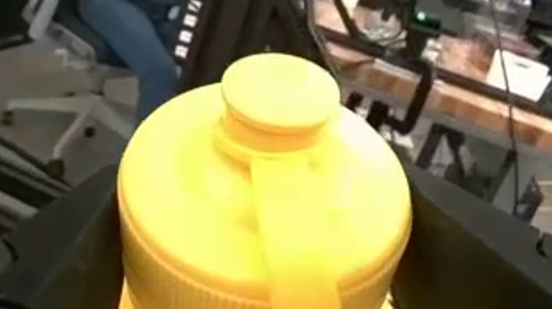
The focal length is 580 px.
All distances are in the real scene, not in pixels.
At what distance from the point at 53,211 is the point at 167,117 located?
0.081ft

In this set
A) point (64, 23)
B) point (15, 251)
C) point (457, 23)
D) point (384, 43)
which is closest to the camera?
point (15, 251)

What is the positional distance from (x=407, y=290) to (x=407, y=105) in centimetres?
123.1

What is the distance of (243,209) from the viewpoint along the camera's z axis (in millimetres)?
85

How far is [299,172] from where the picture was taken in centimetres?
8.4

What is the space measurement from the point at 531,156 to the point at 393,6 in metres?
0.486

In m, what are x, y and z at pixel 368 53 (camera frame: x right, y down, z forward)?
(0.211, -0.236, 1.354)

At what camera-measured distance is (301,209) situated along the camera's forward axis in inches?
3.18

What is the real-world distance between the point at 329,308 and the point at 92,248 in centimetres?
3.3

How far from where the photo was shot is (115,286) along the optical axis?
9.3cm

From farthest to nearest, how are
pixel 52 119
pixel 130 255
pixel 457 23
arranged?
pixel 52 119
pixel 457 23
pixel 130 255

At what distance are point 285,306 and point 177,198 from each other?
22 mm

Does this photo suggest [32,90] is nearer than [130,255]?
No

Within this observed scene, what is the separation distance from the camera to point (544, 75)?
152.0cm

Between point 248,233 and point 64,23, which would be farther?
point 64,23

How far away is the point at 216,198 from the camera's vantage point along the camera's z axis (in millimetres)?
86

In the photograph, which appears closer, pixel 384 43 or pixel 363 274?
pixel 363 274

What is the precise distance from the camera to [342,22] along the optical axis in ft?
5.058

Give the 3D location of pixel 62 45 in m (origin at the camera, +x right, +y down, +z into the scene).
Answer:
(-0.806, -0.412, 2.083)

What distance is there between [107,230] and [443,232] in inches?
1.91

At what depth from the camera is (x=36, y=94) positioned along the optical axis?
2556mm

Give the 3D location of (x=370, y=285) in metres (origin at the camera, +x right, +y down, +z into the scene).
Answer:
(0.013, 0.018, 0.086)

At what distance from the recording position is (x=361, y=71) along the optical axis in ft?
4.217
